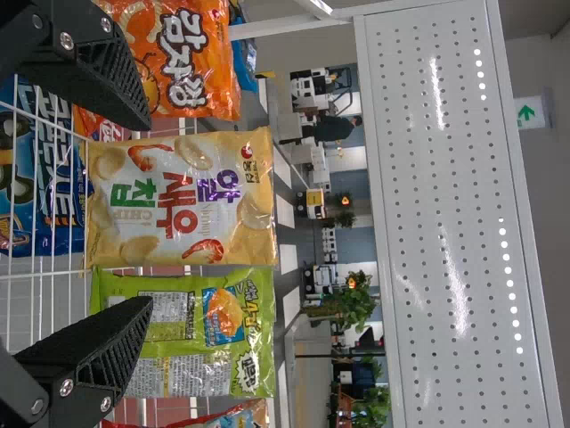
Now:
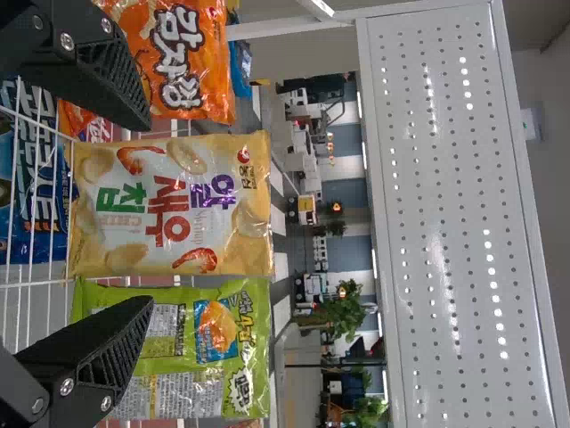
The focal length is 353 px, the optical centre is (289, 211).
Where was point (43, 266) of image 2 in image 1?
[63, 257]
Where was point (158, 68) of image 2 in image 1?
[164, 69]
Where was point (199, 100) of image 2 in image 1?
[203, 99]
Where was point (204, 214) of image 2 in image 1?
[210, 207]
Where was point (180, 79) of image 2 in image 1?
[185, 80]
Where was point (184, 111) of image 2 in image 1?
[190, 110]
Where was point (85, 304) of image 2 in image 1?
[102, 293]
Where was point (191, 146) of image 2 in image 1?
[197, 143]
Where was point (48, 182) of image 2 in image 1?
[65, 179]
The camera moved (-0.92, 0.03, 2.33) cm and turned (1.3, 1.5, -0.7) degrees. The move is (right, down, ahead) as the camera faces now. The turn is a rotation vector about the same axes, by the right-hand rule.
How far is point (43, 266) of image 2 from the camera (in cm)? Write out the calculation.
Match in image 1: (63, 257)
Lens distortion: small
Without the rotation = (63, 257) rotated by (-1.3, -1.5, 0.7) degrees = (48, 263)
Shift in x = 48 - 43 = 5 px, too small to triangulate
Depth ≈ 42.1 cm
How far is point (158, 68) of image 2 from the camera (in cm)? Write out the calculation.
Match in image 1: (164, 69)
Lens distortion: small
Without the rotation = (164, 69) rotated by (-1.3, -1.5, 0.7) degrees = (156, 75)
Shift in y = 75 - 68 = 7 px, too small to triangulate
Depth ≈ 41.9 cm
